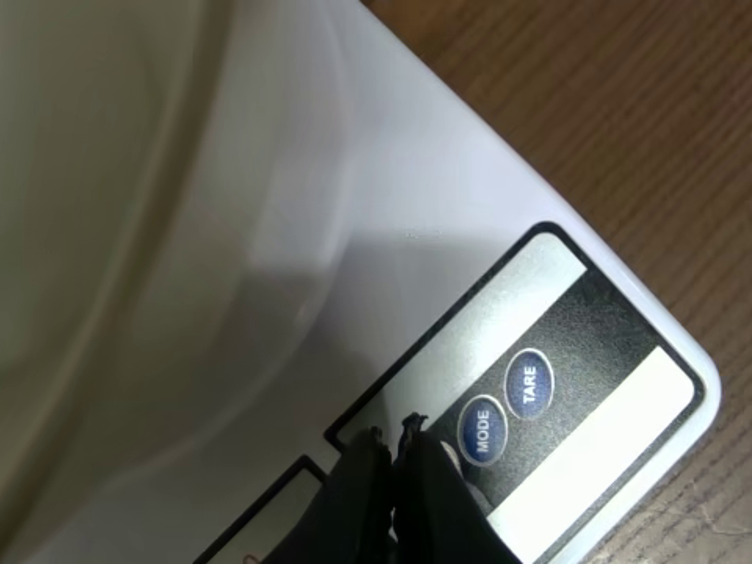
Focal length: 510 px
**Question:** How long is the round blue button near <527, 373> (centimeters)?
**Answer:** 1.5 cm

